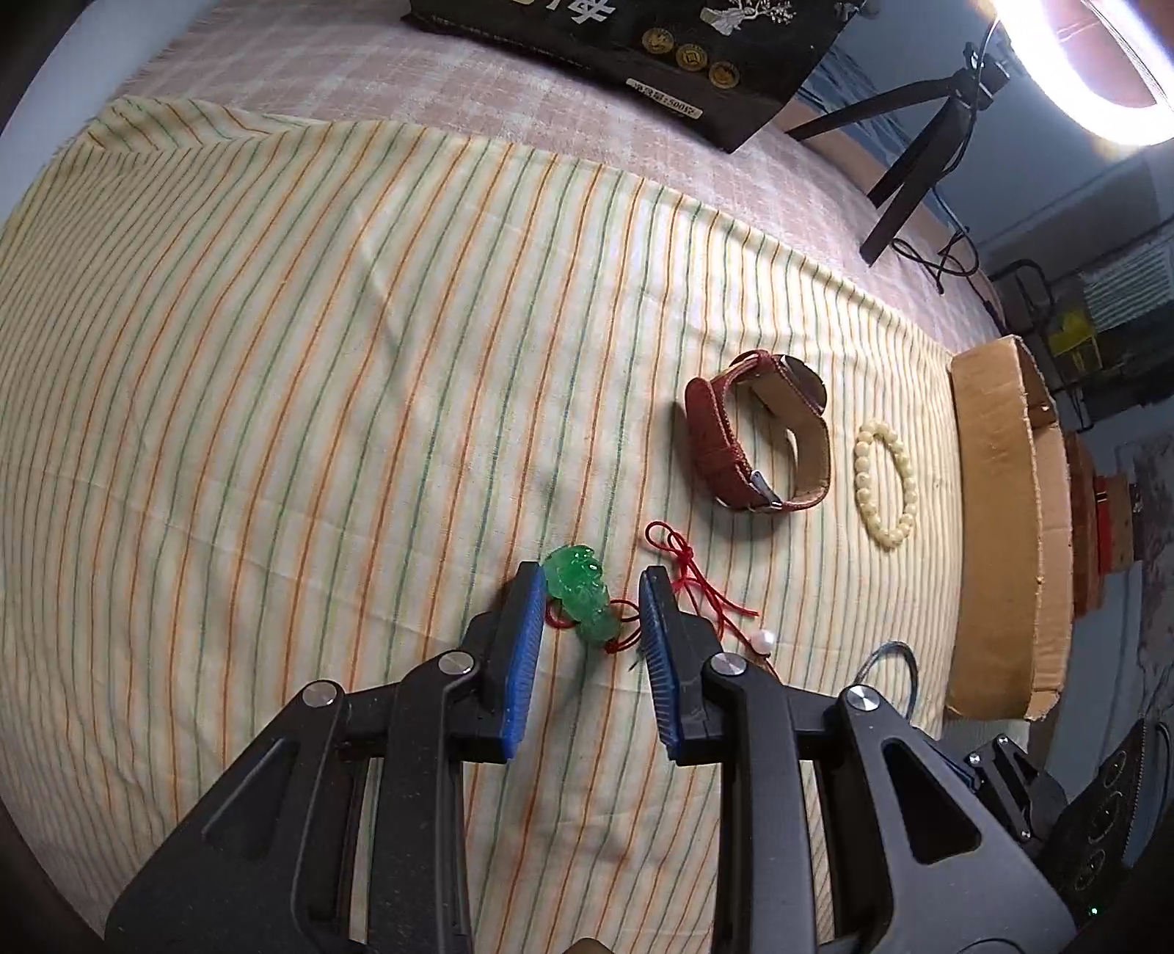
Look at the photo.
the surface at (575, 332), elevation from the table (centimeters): 0.0
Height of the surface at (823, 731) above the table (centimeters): 7.1
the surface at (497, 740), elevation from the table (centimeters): 4.9
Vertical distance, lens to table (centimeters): 12.2
